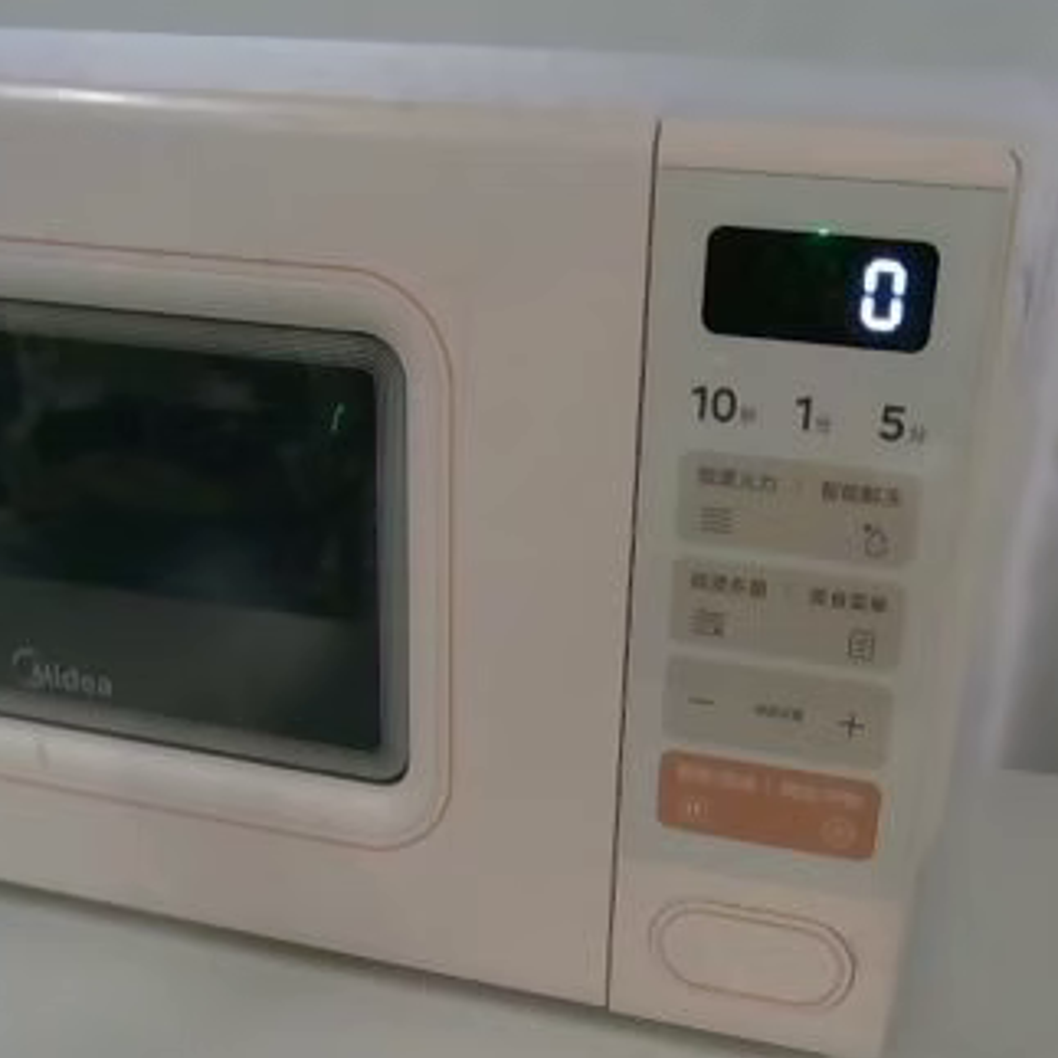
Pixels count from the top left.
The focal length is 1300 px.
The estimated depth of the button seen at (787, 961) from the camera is 36 centimeters.
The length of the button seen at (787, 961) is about 6 centimeters.
